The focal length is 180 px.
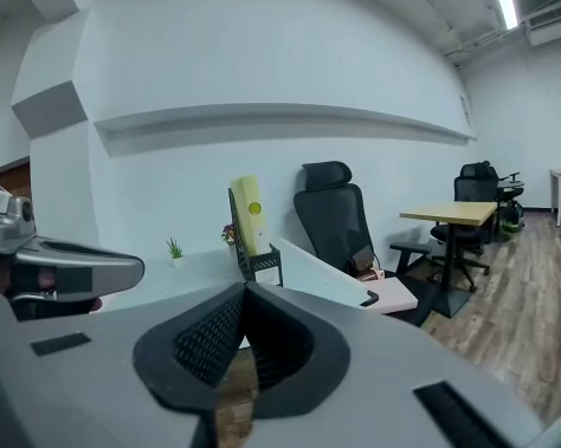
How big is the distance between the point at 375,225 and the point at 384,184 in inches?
13.57

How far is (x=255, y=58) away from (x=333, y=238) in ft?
3.66

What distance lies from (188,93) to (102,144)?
52.8 cm

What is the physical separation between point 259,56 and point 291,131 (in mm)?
492

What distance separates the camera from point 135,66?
47.6 centimetres

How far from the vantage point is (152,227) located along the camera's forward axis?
0.79 meters

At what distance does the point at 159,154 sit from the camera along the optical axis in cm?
75.0

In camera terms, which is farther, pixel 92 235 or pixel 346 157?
pixel 346 157

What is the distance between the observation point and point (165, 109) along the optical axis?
0.60 metres

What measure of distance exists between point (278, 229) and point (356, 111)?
98.7 centimetres

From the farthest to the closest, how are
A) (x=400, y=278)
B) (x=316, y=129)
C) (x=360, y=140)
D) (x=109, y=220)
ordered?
(x=360, y=140), (x=316, y=129), (x=400, y=278), (x=109, y=220)

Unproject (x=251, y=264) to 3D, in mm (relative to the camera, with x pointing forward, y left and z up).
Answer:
(455, 72, -104)

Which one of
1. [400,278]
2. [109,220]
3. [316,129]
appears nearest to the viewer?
[109,220]

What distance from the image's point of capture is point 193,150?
822 millimetres

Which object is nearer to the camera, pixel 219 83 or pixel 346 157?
pixel 219 83

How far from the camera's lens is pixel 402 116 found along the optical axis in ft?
4.14

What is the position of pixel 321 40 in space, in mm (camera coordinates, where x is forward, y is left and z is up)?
(861, -351, 1237)

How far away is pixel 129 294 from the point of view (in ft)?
1.53

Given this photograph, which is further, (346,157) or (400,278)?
(346,157)

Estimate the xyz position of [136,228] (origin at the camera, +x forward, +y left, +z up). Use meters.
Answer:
(0.759, 0.746, -0.050)

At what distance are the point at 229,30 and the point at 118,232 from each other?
4.281ft

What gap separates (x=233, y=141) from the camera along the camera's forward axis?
0.90 metres

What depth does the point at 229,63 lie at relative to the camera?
665 mm
